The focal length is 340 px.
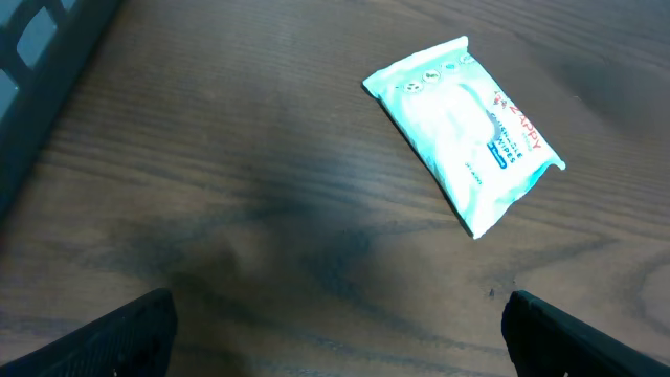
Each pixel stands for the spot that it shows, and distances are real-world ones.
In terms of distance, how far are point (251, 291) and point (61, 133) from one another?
13.6cm

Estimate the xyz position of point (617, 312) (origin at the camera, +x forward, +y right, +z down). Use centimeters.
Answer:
(22.1, 18.4, 8.1)

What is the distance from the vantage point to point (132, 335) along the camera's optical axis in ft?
0.252

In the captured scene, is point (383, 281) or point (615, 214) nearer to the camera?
point (383, 281)

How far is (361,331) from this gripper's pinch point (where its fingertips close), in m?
0.096

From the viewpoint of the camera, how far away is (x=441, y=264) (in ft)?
0.674

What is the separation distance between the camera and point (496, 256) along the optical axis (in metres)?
0.217

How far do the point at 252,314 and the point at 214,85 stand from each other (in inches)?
5.60

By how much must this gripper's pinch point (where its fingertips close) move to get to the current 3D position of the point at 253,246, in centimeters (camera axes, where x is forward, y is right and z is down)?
(8.9, -4.4, -0.3)

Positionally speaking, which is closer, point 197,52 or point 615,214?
point 197,52

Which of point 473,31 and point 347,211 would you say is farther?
point 473,31

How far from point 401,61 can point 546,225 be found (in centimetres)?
15.4

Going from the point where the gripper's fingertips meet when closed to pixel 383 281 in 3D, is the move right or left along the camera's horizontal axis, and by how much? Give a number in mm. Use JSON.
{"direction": "right", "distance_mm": 27}

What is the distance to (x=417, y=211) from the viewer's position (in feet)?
0.709

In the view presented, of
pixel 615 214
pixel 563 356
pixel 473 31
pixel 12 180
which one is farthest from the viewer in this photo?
pixel 473 31

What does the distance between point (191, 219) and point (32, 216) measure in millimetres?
73

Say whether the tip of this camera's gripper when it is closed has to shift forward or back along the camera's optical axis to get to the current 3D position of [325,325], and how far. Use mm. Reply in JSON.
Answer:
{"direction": "forward", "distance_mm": 82}

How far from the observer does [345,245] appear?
0.196 m

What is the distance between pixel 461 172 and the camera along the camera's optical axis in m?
0.205

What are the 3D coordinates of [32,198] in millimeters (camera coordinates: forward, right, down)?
(169, -153, 5)

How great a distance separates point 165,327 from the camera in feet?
0.300

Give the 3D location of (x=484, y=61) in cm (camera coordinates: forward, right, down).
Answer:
(28.6, 12.4, -10.8)

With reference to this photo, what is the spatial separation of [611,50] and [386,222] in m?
0.318

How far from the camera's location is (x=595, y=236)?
24.1cm

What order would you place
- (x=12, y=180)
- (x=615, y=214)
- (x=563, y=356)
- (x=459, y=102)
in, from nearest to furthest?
1. (x=563, y=356)
2. (x=12, y=180)
3. (x=459, y=102)
4. (x=615, y=214)

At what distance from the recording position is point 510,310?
0.092m

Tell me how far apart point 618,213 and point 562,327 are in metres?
0.247
